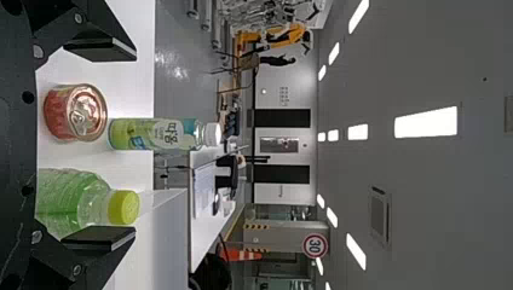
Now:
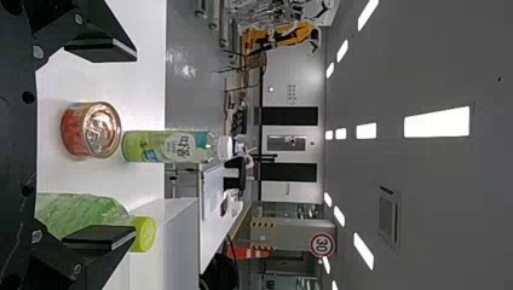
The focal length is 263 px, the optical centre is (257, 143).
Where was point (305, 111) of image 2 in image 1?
[298, 113]
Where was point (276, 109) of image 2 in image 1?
[269, 111]
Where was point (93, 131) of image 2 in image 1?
[78, 113]
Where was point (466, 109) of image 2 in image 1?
[453, 109]
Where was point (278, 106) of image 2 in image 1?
[271, 109]
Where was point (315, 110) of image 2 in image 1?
[307, 112]
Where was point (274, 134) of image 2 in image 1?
[266, 136]
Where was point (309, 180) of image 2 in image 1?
[302, 182]
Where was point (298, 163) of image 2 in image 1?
[291, 165]
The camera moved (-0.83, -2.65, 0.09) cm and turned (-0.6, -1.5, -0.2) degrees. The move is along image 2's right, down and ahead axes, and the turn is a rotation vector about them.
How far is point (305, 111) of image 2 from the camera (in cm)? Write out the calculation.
Same point in image 1: (298, 113)
Lens distortion: small
With the camera's turn undone = (298, 113) rotated by (0.6, 1.5, 0.2) degrees = (305, 110)
Disparity in y = 110 − 111 = -1 px, too small to triangulate
Depth ≈ 767.6 cm
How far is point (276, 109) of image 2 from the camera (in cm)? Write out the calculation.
Same point in image 1: (269, 111)
Lens distortion: small
With the camera's turn undone = (269, 111) rotated by (0.6, 1.5, 0.2) degrees = (276, 108)
Disparity in y = 108 − 109 = -1 px, too small to triangulate
Depth ≈ 761.4 cm
